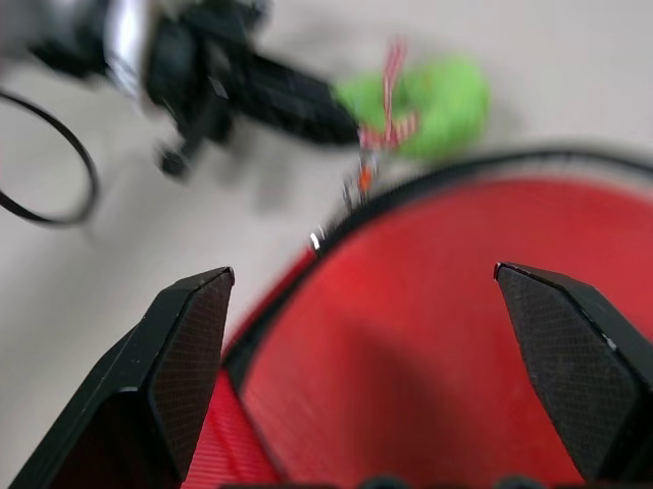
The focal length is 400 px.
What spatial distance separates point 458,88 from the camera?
0.597ft

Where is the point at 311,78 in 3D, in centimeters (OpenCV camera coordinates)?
(-0.5, -8.2, 19.9)

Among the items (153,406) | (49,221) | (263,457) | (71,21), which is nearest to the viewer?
(153,406)

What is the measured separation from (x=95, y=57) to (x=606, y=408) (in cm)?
21.5

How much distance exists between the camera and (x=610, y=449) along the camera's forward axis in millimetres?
64

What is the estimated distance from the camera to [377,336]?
0.460 feet

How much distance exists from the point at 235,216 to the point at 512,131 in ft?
0.448

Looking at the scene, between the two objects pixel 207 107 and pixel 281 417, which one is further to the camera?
pixel 207 107

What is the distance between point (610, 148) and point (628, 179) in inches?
0.69

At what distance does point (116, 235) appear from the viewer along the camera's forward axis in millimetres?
214

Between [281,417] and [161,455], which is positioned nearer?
[161,455]

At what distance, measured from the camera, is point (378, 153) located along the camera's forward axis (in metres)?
0.194

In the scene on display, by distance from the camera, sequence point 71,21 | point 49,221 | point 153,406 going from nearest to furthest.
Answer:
1. point 153,406
2. point 71,21
3. point 49,221

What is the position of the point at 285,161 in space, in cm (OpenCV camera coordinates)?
(-1.9, -4.3, 21.1)

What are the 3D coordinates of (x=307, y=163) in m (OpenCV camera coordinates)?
(-0.007, -0.041, 0.206)

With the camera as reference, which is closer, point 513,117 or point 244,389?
point 244,389

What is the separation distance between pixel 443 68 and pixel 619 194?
0.094 meters

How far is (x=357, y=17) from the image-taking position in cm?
25.5

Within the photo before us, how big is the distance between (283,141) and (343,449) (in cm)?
15.5

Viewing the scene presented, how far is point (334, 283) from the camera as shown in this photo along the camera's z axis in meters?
0.153

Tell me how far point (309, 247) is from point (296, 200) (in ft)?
0.095

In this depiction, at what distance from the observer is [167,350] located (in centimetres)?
6.5

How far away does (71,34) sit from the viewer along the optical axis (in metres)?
0.170
